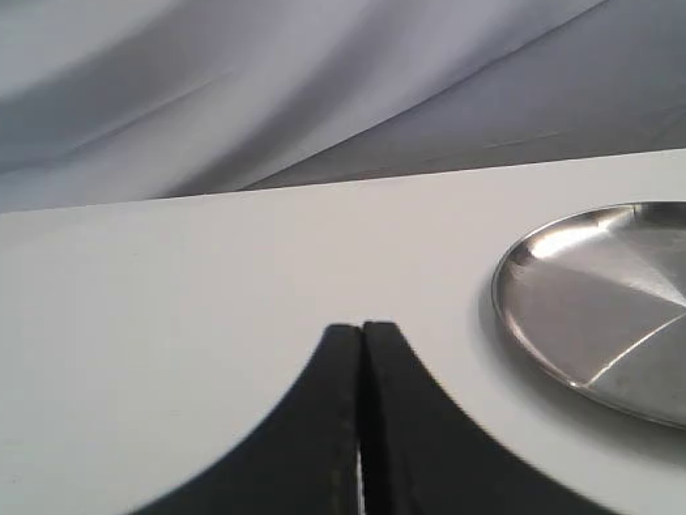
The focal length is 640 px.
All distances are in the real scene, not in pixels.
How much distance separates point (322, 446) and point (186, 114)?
56.2cm

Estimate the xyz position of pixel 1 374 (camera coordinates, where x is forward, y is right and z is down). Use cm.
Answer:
(44.7, -22.9, 7.8)

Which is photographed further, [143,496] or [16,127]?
[16,127]

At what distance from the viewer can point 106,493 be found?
34.4 cm

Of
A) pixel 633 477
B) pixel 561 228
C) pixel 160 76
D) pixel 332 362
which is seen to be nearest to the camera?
pixel 332 362

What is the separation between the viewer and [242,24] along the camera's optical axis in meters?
0.55

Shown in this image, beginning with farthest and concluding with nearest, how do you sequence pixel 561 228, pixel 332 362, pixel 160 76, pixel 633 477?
1. pixel 160 76
2. pixel 561 228
3. pixel 633 477
4. pixel 332 362

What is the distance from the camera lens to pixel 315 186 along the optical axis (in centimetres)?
63.8

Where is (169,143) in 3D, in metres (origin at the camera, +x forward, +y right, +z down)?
(0.615, -0.166, -0.110)

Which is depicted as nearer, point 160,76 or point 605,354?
point 605,354

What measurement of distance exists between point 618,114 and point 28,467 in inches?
22.99

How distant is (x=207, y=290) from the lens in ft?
1.64

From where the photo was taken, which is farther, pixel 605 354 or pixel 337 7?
pixel 337 7

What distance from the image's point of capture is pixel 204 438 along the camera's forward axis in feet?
1.20

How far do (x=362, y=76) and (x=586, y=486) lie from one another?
1.332ft

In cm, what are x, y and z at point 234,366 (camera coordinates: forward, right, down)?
(41.6, -6.9, 6.9)

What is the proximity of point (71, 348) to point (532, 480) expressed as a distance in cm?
44.5

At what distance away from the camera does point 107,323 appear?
1.576 ft

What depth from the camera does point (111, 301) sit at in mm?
506

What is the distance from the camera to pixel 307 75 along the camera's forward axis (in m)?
0.58

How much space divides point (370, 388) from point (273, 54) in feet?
1.69

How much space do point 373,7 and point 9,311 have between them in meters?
0.39

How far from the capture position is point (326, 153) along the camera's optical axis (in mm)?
633
